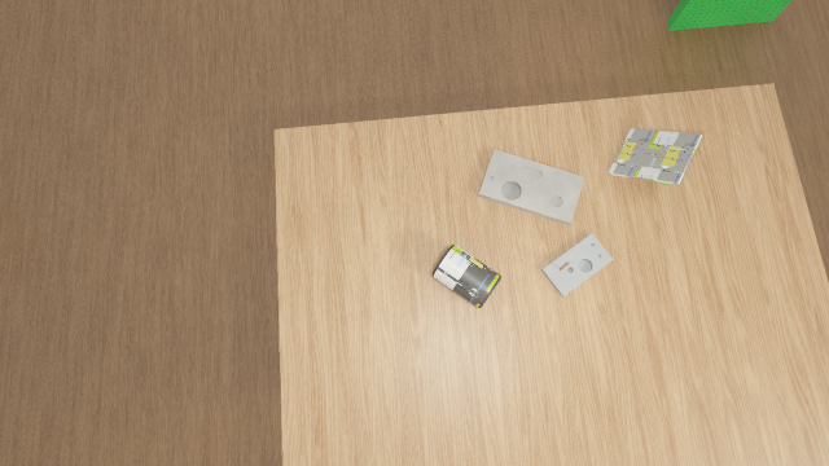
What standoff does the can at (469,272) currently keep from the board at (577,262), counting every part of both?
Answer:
~8.7 cm
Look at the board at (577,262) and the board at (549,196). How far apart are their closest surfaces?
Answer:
~3.8 cm
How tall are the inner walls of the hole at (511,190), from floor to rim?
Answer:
~1.6 cm
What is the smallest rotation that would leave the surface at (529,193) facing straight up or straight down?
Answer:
~1°
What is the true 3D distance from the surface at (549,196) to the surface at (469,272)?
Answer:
~23.7 cm
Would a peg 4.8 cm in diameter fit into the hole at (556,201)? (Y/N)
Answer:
N
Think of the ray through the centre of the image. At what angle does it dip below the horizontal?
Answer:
~76°
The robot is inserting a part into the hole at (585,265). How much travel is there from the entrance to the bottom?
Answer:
~1.1 cm
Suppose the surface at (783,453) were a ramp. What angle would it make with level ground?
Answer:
~0°
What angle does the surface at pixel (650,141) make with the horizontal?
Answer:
~39°
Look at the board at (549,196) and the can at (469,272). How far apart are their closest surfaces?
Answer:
~11.9 cm
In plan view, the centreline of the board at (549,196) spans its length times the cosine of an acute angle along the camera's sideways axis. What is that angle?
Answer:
~19°
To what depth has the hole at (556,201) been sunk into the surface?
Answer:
~0.5 cm
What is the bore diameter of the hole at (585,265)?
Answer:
~2.7 cm
